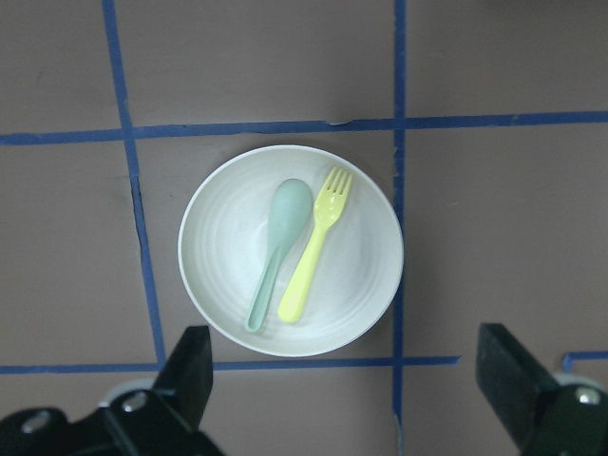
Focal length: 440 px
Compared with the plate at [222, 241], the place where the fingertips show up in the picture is lower.
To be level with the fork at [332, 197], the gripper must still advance 24.8 centimetres.
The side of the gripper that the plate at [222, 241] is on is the left.
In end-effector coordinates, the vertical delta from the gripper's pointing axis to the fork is 1.4 centimetres up.
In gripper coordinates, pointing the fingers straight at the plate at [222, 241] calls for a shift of 10.2 centimetres left and 3.0 centimetres down.
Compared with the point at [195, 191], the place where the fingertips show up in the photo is lower.
